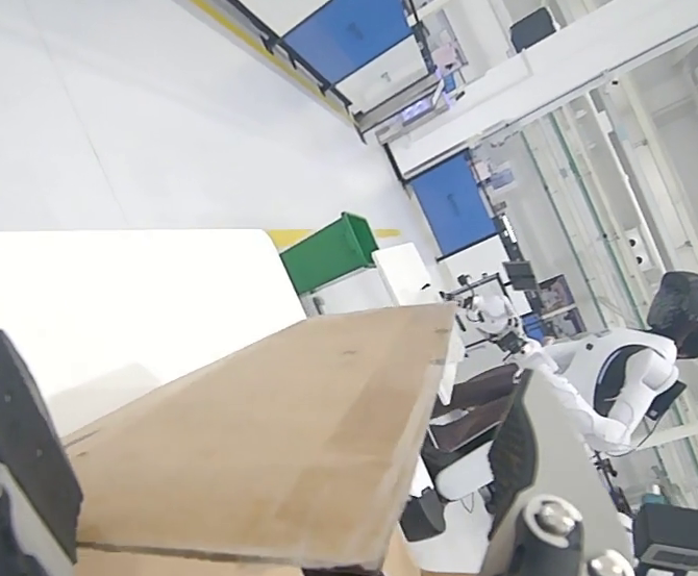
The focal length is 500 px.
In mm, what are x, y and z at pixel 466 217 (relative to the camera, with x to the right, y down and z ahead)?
(1438, -863, 6650)

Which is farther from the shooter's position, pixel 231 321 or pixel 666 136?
pixel 666 136

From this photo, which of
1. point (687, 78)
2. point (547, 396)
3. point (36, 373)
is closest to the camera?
point (547, 396)

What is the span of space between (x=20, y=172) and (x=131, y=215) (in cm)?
40.5

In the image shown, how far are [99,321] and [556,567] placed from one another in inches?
16.36

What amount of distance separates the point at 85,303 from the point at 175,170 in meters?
1.70

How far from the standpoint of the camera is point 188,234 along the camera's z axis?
0.61m

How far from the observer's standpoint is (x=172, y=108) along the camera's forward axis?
85.45 inches

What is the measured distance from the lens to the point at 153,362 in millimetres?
452

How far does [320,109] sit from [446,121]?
220.4 cm

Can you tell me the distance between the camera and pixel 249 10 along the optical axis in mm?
3503

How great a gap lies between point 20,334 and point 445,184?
21.937ft

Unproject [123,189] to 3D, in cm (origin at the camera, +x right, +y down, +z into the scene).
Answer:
(-74.5, -33.7, 160.6)

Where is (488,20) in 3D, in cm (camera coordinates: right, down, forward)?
(152.1, -297.7, 611.9)

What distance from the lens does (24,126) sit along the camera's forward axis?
1302mm

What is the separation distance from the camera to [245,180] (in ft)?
8.49

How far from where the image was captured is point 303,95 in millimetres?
4326

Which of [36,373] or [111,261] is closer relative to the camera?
[36,373]

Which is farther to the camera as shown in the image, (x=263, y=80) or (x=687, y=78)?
(x=687, y=78)

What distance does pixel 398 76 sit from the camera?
5.62 metres

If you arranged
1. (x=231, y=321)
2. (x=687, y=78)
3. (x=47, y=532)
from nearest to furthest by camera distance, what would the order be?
(x=47, y=532)
(x=231, y=321)
(x=687, y=78)

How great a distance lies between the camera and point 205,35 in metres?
2.87

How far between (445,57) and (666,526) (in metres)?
6.44
